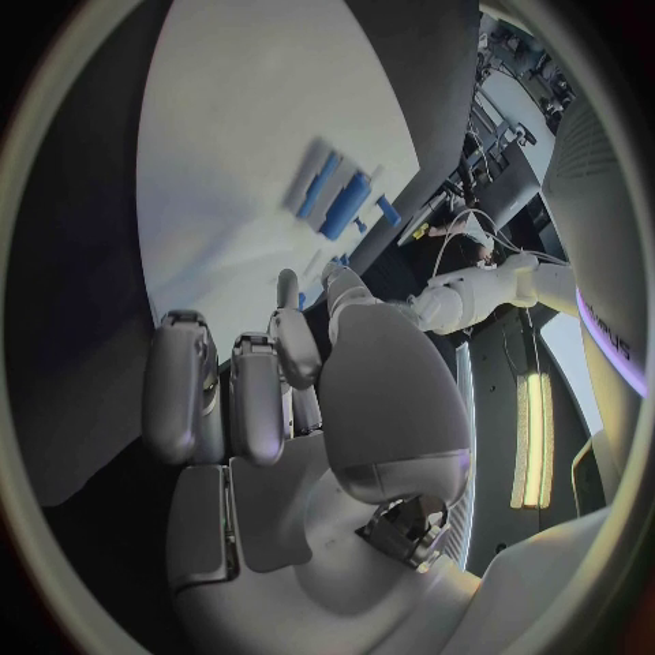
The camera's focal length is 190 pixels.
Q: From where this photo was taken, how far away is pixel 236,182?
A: ~91 mm
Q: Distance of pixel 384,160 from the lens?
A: ~179 mm
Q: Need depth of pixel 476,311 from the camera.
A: ~327 mm
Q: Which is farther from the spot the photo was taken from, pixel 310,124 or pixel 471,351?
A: pixel 471,351
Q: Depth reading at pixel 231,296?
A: ~184 mm
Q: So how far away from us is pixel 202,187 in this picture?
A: ~76 mm
